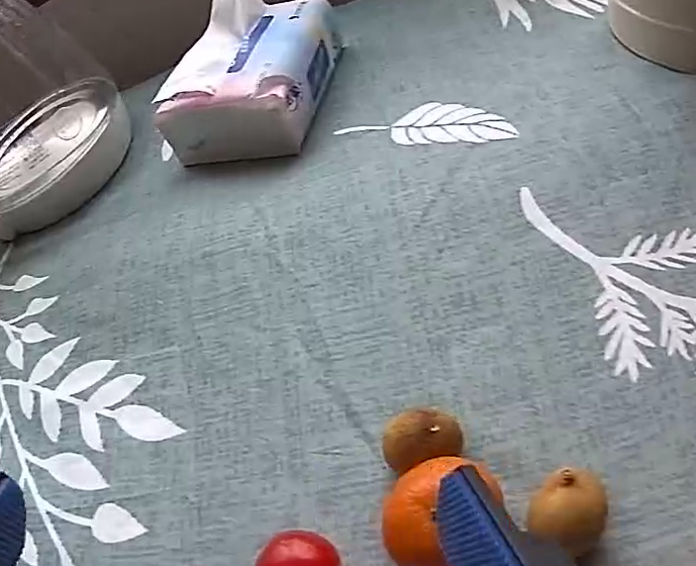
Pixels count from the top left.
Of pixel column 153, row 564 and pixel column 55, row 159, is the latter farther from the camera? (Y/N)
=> Y
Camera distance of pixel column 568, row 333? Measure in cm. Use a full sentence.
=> From where the picture was taken, pixel column 568, row 333 is about 23.6 centimetres away.
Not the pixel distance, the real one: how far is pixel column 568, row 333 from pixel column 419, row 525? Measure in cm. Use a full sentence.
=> The real-world distance between pixel column 568, row 333 and pixel column 419, row 525 is approximately 10.3 centimetres.
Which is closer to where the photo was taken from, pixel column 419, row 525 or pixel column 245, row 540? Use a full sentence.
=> Measured from the camera, the closer of pixel column 419, row 525 and pixel column 245, row 540 is pixel column 419, row 525.
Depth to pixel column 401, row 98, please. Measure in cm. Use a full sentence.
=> From the lens, pixel column 401, row 98 is about 37.9 centimetres away.
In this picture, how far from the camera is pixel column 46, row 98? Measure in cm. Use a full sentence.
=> Pixel column 46, row 98 lies at roughly 39.3 centimetres from the camera.
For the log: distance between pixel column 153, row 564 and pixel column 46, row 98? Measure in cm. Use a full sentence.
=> The 3D distance between pixel column 153, row 564 and pixel column 46, row 98 comes to 33.1 centimetres.
